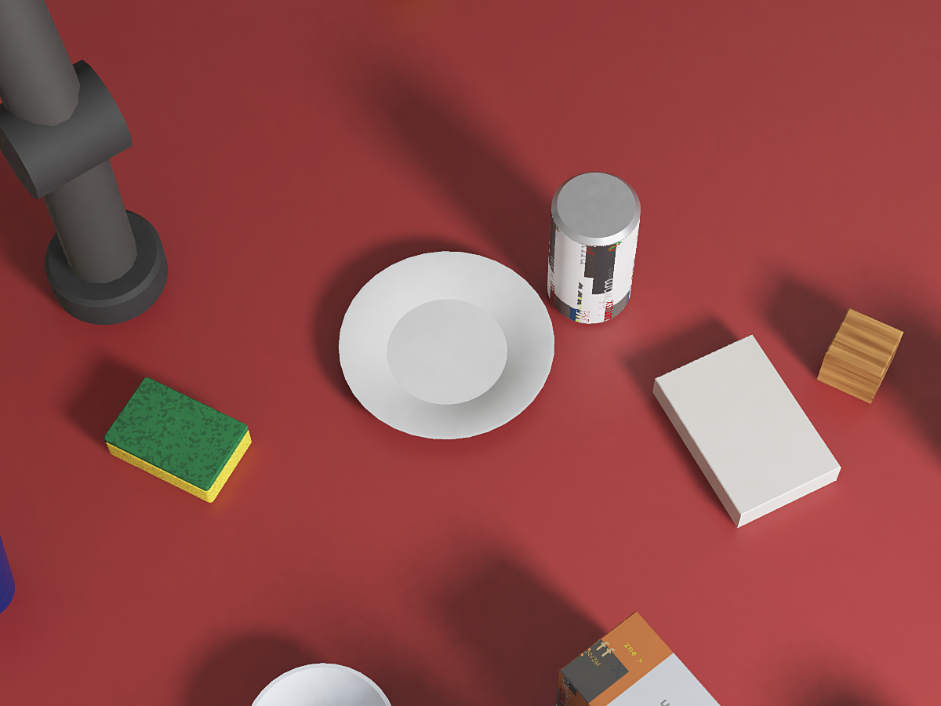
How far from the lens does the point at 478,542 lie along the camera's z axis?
133.7 cm

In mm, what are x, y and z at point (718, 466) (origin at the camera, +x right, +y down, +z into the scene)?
(183, 84, 1339)

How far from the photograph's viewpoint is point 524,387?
1.383 metres

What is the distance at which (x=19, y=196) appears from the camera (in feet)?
4.892

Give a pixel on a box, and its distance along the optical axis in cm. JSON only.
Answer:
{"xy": [746, 430], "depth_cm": 135.3}

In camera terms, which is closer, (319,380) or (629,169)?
(319,380)

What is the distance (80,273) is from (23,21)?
10.48 inches

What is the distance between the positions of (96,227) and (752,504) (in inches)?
20.68

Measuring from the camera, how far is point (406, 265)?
1435 millimetres

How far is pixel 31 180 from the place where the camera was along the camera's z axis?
1.246 metres

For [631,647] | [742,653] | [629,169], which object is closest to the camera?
[631,647]

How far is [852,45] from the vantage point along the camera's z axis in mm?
1558

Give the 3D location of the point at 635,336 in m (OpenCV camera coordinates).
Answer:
(0.129, -0.013, 1.420)

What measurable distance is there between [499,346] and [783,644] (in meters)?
0.316

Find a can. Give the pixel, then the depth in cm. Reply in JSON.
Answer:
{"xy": [592, 246], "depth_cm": 132.3}

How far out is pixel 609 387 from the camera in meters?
1.399

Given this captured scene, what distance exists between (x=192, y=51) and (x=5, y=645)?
547mm

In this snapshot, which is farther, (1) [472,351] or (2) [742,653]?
(1) [472,351]

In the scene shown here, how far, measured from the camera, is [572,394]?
4.580ft
